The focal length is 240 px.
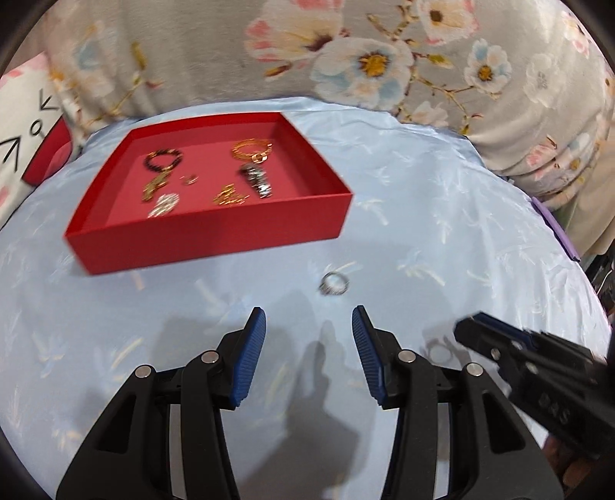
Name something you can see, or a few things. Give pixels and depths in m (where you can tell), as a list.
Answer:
- silver metal watch band (255, 180)
- thin silver ring (333, 284)
- dark beaded bracelet (163, 159)
- gold bangle (252, 150)
- shallow red rectangular cardboard tray (215, 240): 0.168 m

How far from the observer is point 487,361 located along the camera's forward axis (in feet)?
0.468

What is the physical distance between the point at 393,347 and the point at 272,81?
497mm

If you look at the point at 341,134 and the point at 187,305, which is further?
the point at 341,134

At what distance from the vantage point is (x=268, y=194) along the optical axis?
0.802ft

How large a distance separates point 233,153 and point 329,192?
0.168 m

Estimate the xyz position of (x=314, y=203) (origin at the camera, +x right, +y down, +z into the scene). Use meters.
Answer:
(0.005, -0.035, 0.177)

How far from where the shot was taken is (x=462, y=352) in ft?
0.489

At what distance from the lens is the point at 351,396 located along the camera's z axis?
123 mm

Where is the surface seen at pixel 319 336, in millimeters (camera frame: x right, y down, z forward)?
(8, 58, 150)

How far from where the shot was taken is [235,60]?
12.94 inches

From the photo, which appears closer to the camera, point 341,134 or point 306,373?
point 306,373

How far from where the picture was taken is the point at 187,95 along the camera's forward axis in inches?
14.27

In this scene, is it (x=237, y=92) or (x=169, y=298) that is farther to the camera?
(x=237, y=92)

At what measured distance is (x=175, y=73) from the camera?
31.1cm

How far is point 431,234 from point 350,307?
149 mm

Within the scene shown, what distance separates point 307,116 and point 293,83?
0.357ft

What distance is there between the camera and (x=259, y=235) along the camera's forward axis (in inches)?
7.17
